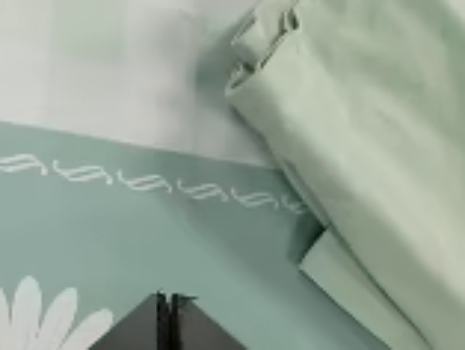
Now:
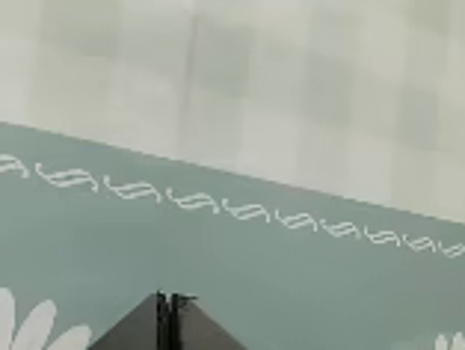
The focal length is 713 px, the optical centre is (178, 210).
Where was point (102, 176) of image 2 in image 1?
[115, 170]
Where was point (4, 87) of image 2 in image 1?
[20, 93]
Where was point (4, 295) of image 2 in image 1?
[30, 282]
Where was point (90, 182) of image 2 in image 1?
[104, 176]
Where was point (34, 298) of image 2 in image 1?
[57, 285]
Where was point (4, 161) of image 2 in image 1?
[24, 160]
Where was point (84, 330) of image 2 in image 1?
[105, 315]
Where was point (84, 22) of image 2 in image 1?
[90, 30]
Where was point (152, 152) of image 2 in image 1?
[161, 147]
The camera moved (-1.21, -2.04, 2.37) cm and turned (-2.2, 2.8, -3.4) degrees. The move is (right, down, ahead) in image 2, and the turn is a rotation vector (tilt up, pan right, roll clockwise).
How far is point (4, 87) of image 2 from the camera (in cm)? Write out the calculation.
Match in image 1: (20, 93)
Lens distortion: small
Without the rotation = (20, 93) rotated by (2.2, -2.8, 3.4) degrees = (-10, 53)
Shift in y = 53 − 87 = -34 px
Pixels from centre = 53 − 210 = -157 px
Depth = (focal length × move down − pixels from centre × move ahead) / shift = (713 × (-2.04) − (-157) × 2.37) / (-34) = (-1454.52 − (-372.09)) / (-34) = -1082.43 / (-34) = 31.8 cm
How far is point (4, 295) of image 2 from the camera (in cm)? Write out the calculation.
Match in image 1: (30, 282)
Lens distortion: small
Without the rotation = (30, 282) rotated by (2.2, -2.8, 3.4) degrees = (-9, 245)
Shift in y = 245 − 295 = -50 px
Pixels from centre = 245 − 210 = 35 px
Depth = (focal length × move down − pixels from centre × move ahead) / shift = (713 × (-2.04) − 35 × 2.37) / (-50) = (-1454.52 − 82.95) / (-50) = -1537.47 / (-50) = 30.7 cm
